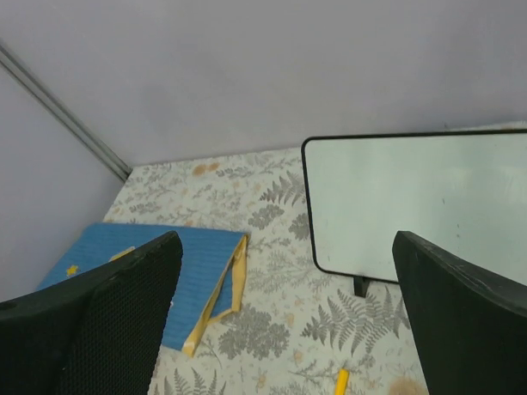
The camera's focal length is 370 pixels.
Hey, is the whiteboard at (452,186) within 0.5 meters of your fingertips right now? Yes
